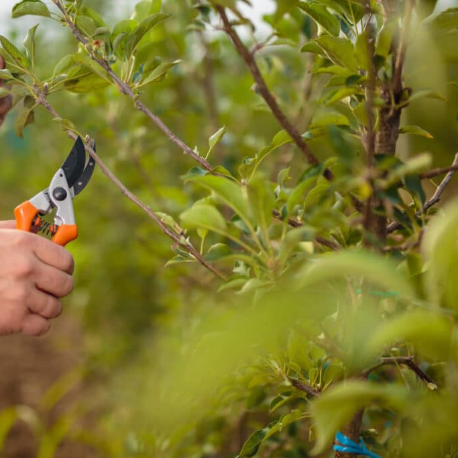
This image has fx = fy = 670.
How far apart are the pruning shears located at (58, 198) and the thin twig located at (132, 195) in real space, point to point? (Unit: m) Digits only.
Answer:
0.108
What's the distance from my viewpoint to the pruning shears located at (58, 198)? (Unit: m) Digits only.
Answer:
0.585
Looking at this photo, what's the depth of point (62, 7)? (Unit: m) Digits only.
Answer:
0.481
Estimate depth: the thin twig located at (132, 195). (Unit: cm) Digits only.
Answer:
50.2
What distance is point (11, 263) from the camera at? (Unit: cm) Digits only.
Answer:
54.0
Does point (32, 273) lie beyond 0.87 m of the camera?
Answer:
No.
